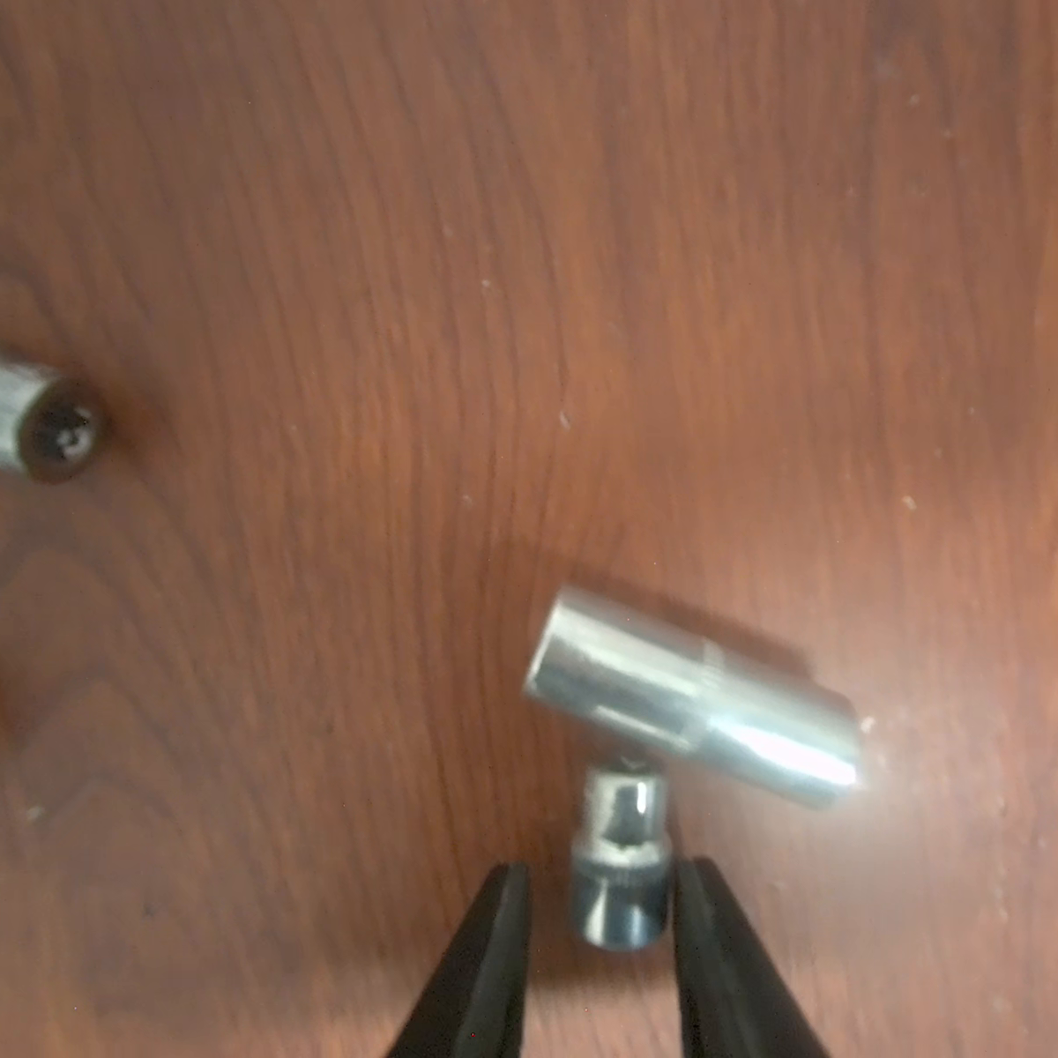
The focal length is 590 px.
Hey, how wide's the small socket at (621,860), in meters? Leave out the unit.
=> 0.016
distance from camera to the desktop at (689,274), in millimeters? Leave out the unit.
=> 92
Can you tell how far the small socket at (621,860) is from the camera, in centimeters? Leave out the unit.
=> 9.3
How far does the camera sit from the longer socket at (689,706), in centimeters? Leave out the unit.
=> 8.7
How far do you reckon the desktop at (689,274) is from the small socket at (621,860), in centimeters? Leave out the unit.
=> 8.6
